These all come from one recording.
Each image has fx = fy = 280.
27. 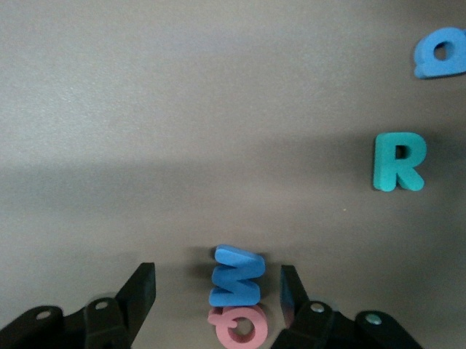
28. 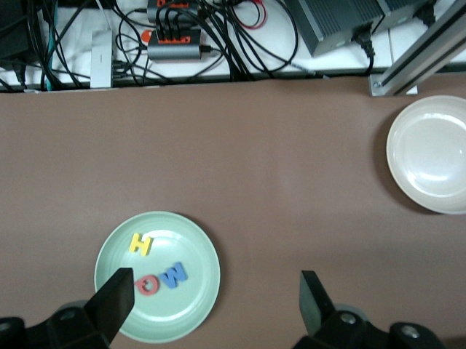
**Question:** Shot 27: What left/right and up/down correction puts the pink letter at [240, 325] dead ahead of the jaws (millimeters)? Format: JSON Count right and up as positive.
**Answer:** {"right_mm": 14, "up_mm": -37}

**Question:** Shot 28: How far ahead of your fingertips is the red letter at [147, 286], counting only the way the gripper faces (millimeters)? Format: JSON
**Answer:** {"answer_mm": 283}

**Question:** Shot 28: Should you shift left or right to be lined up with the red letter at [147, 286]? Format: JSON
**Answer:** {"answer": "left"}

